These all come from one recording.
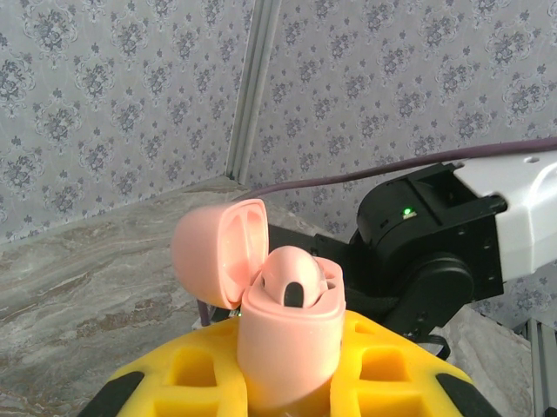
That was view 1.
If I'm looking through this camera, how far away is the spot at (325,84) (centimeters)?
Approximately 72.3 centimetres.

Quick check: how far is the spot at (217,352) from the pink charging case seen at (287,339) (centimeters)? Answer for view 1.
Around 1.8 centimetres, point to point.

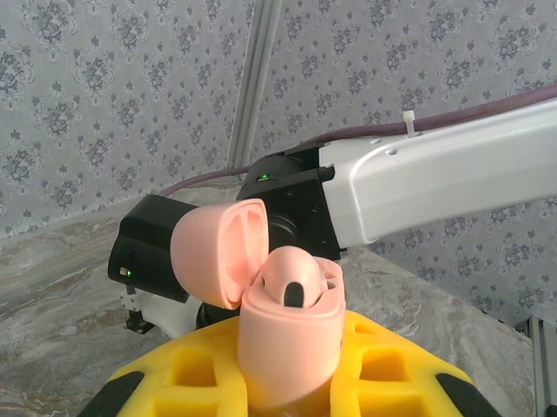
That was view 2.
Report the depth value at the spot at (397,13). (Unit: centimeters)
That's 60.3 centimetres.

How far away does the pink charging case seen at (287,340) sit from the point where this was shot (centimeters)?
The pink charging case seen at (287,340) sits about 5.7 centimetres away.

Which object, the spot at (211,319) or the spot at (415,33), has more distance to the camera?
The spot at (415,33) is more distant.

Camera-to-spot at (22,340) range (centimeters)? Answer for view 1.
Estimated at 37.9 centimetres.

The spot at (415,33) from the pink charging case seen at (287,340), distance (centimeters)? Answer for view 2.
67.6 centimetres or so.

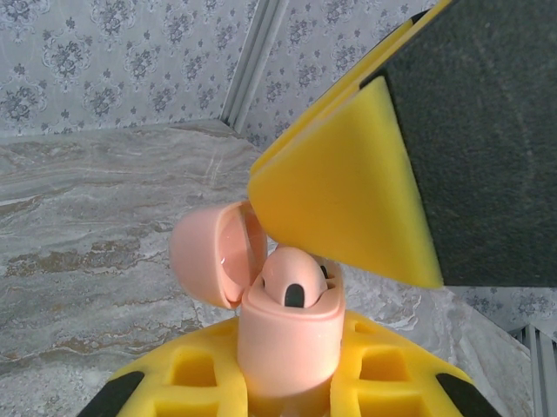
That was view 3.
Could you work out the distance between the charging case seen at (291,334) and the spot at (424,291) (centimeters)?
It's about 54.8 centimetres.

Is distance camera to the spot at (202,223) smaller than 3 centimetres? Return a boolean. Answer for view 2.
false

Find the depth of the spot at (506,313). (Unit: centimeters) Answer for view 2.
Estimated at 65.1 centimetres.

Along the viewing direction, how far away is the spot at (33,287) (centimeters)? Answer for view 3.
That's 30.1 centimetres.

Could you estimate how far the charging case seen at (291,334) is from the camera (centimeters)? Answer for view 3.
The camera is 5.7 centimetres from the charging case seen at (291,334).

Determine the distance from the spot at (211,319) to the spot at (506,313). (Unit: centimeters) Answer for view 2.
That's roughly 65.0 centimetres.

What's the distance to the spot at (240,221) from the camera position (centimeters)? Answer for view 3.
Maybe 6.9 centimetres.

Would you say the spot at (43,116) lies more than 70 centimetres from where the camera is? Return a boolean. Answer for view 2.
false

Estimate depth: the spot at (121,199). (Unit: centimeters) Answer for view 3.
Roughly 43.3 centimetres from the viewpoint.

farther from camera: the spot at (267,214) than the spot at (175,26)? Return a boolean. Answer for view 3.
false

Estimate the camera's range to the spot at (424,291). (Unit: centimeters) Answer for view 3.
54.1 centimetres, roughly.

